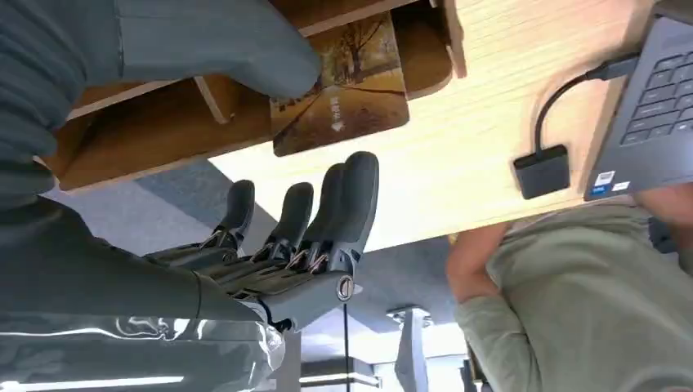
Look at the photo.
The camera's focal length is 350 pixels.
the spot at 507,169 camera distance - 39.8 cm.
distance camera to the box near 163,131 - 16.9 cm.
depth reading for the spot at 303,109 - 13.8 cm.
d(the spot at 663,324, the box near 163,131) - 78.5 cm.
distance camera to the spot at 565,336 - 62.5 cm.
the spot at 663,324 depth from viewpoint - 58.7 cm.
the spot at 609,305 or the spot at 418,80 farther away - The spot at 609,305.
